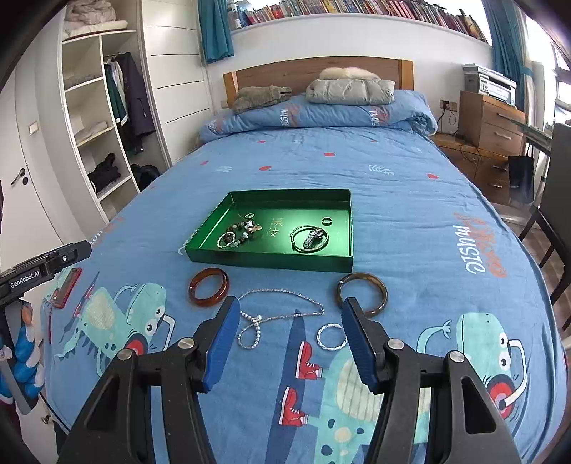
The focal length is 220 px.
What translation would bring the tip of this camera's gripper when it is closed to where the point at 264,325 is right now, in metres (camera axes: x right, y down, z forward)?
(-0.037, 0.075, 0.153)

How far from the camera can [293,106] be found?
3.864 feet

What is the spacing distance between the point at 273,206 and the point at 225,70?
183.4 centimetres

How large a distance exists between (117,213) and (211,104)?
1.314m

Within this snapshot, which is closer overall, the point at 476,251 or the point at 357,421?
the point at 357,421

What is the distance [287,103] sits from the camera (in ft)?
3.961

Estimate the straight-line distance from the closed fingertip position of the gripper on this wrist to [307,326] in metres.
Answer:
0.163

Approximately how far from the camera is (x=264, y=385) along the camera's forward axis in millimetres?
222

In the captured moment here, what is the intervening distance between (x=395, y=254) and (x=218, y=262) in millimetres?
313

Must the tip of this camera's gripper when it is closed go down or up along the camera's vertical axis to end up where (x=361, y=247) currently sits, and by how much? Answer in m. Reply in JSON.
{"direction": "up", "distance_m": 0.029}

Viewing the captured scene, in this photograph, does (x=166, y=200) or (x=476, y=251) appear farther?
(x=166, y=200)

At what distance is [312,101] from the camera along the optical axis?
3.717 ft

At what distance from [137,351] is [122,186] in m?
1.465

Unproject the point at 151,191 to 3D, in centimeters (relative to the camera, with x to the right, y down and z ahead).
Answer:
(-59.4, -22.4, 78.5)

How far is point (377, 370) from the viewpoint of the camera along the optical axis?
6.5 centimetres

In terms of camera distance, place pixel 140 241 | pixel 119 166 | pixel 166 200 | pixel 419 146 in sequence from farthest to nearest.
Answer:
pixel 119 166, pixel 419 146, pixel 166 200, pixel 140 241

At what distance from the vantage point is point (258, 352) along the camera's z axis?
0.254m

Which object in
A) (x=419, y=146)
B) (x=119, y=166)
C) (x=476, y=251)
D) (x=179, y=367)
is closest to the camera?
(x=179, y=367)

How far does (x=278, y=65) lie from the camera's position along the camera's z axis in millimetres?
1340

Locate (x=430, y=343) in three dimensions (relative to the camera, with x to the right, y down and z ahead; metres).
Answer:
(0.180, 0.129, 0.221)

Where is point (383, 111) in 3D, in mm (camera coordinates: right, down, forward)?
(545, -773, 1036)

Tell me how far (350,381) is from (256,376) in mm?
113

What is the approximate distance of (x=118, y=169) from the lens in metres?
1.093

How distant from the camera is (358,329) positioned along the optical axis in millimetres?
88

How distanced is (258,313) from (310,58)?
5.954 ft

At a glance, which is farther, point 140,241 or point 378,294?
point 140,241

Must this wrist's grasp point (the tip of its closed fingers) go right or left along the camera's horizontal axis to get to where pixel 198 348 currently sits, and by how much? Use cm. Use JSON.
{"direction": "left", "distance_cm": 3.7}
